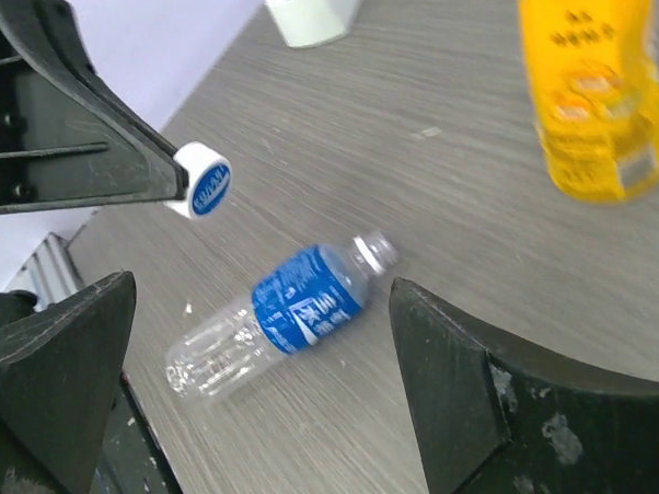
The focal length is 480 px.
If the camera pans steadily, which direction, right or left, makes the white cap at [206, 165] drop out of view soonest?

Right.

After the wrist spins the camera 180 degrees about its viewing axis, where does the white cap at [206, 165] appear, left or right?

Right.

